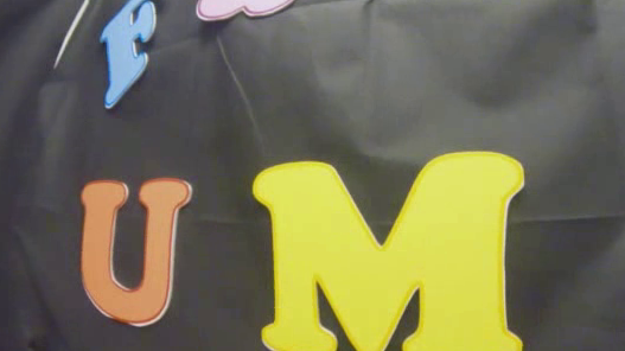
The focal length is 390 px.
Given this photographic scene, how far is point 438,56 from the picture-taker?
476 millimetres

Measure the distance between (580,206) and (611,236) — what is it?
0.191ft

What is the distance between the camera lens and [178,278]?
0.59 metres

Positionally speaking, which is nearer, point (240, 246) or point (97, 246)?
point (240, 246)

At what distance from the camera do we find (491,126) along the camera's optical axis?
42.9 cm

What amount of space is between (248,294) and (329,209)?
194 mm

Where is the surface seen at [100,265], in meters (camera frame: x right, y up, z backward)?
(-0.448, -0.193, -0.671)

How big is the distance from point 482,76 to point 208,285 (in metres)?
0.53

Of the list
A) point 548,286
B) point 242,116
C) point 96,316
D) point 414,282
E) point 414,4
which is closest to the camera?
point 548,286

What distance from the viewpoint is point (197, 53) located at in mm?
662

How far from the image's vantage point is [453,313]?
409 mm

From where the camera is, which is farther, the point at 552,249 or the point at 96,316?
the point at 96,316

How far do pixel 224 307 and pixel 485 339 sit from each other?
383 millimetres

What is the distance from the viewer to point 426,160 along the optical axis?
1.493ft

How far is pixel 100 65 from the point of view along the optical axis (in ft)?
2.65

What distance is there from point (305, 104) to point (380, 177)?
0.546 ft

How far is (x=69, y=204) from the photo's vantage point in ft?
2.44

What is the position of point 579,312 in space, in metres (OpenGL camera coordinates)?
(0.306, -0.184, -0.335)

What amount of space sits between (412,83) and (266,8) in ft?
1.07

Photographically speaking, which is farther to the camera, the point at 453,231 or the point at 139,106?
the point at 139,106

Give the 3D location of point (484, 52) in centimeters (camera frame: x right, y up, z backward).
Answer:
(22.3, 19.4, -45.0)

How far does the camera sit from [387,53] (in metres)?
0.51

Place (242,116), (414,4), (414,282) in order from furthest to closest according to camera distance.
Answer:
(242,116) → (414,4) → (414,282)
